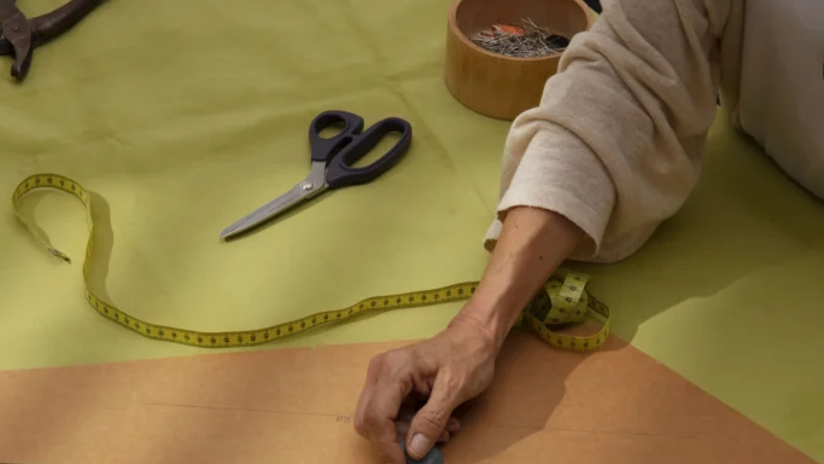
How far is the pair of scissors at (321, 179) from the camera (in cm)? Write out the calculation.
Opposite edges: (221, 231), (406, 153)
True size parallel to the image plane ≈ 31.3 cm
Size in the image = √((406 − 221)² + (231 − 153)²) = 201 px
Focal length ≈ 1120 px
Distance from the camera = focal length × true size ÷ size in the image = 1120 × 31.3 ÷ 201 = 174.4 cm
